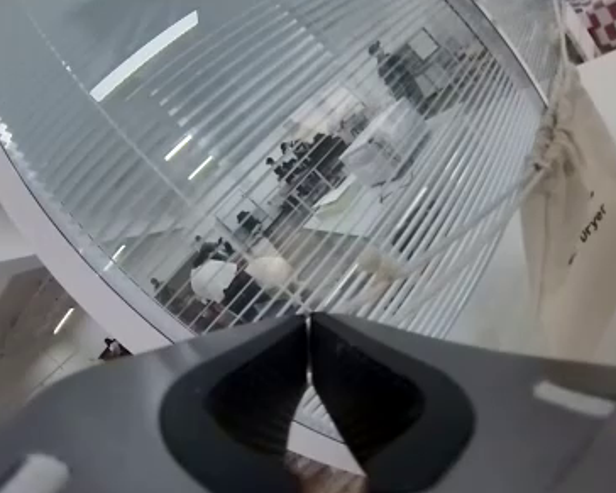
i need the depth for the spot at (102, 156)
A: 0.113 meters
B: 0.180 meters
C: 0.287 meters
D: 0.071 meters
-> C
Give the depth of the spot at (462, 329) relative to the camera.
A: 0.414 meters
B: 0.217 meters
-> A
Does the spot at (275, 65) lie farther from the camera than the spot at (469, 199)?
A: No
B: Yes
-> A
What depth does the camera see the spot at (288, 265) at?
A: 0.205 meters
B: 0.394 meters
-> B
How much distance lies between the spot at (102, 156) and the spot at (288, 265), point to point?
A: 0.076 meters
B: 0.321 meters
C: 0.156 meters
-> B
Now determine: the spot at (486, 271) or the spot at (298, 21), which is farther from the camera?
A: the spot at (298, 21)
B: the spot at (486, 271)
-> B
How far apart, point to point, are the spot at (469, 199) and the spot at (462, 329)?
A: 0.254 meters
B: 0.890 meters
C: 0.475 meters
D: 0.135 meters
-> A
